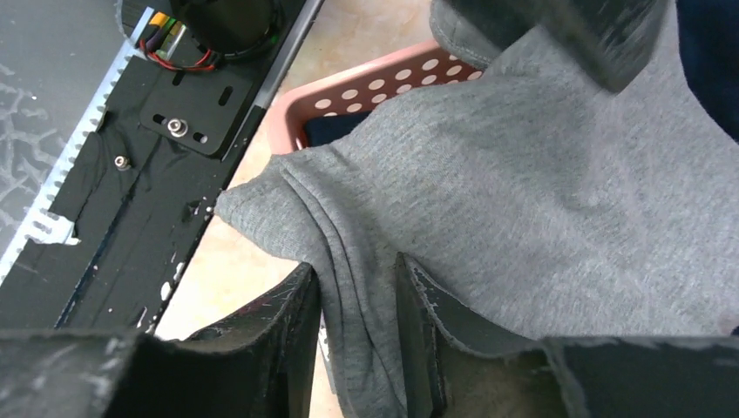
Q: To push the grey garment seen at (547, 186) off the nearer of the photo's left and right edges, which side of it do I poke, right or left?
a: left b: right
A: a
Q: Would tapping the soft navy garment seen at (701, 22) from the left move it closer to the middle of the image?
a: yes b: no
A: b
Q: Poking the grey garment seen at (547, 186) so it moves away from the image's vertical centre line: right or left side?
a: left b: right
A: a
